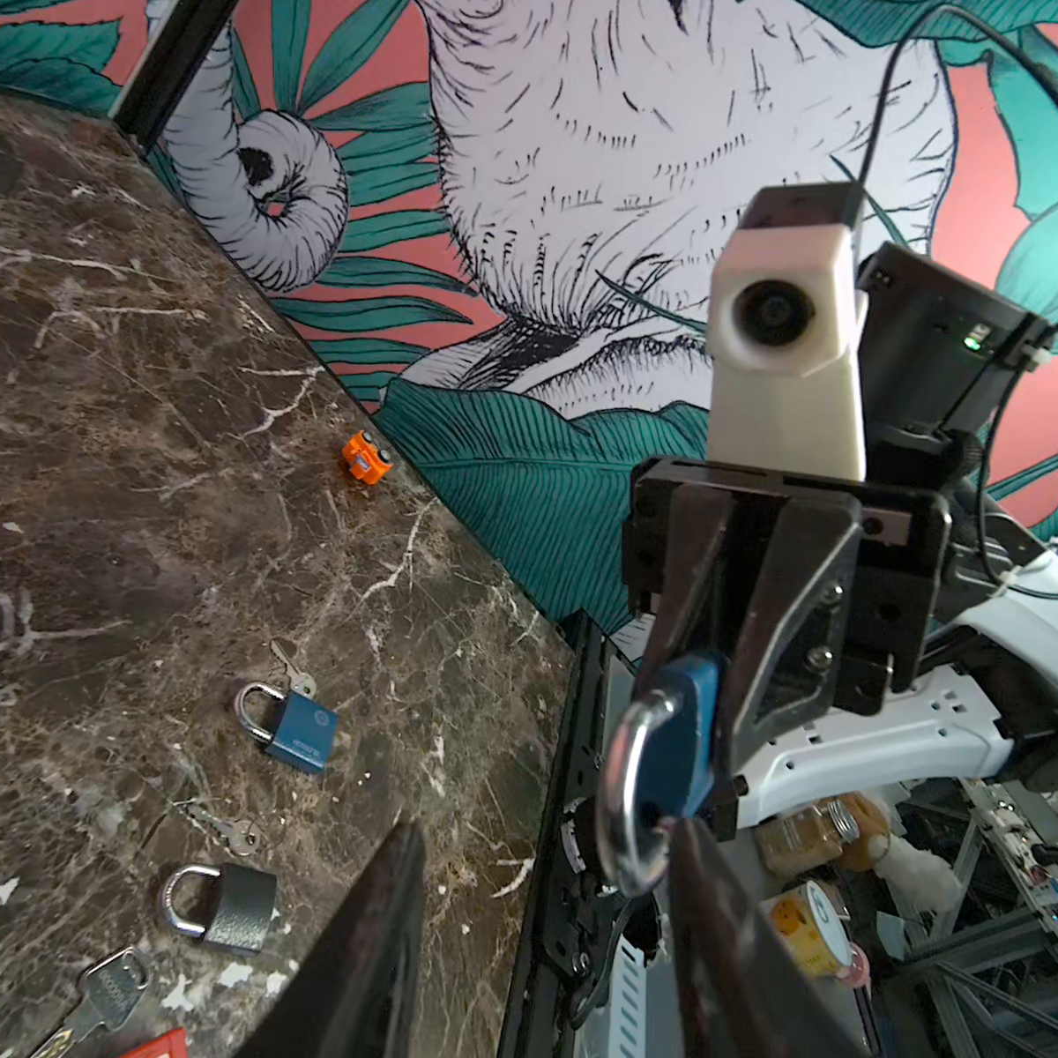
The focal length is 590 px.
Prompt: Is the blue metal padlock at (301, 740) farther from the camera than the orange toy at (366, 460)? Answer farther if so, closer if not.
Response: closer

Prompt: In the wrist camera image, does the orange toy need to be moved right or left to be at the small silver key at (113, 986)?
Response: left

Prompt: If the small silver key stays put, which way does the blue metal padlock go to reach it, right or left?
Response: left

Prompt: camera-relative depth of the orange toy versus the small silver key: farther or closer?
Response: farther

